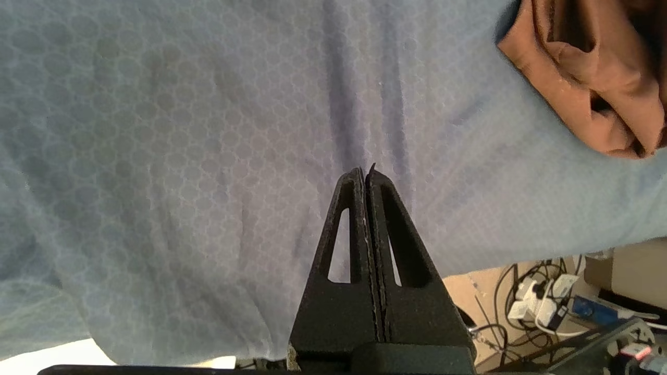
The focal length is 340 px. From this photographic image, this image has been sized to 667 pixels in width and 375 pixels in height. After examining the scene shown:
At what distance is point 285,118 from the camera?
6.64 inches

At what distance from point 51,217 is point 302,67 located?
120 mm

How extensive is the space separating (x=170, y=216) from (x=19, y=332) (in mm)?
88

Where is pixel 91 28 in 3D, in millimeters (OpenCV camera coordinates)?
(-82, -55, 114)

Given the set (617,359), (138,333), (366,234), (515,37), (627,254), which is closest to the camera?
(366,234)

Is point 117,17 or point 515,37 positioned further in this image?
point 515,37

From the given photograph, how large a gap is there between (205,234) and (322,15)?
4.78 inches

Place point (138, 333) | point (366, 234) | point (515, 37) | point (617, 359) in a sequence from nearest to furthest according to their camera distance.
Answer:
point (366, 234) < point (138, 333) < point (515, 37) < point (617, 359)

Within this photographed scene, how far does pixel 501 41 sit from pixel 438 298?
0.707 ft

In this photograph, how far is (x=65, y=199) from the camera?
114 millimetres

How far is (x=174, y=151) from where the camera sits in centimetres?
14.3

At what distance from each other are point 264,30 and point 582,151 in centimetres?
28.7

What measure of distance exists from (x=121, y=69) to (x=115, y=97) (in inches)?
0.41

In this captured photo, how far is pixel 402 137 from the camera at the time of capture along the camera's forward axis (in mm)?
202

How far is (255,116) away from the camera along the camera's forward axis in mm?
161

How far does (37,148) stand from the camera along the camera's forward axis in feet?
0.35

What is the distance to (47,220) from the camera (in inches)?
4.28

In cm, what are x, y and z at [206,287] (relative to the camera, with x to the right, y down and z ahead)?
(-6.1, 4.6, 16.4)

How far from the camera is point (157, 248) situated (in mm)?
143

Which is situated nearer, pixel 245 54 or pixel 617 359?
pixel 245 54

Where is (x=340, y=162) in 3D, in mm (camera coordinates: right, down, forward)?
(4, -17, 191)

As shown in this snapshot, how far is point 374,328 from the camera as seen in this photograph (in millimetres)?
73

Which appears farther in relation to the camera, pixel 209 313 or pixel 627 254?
pixel 627 254
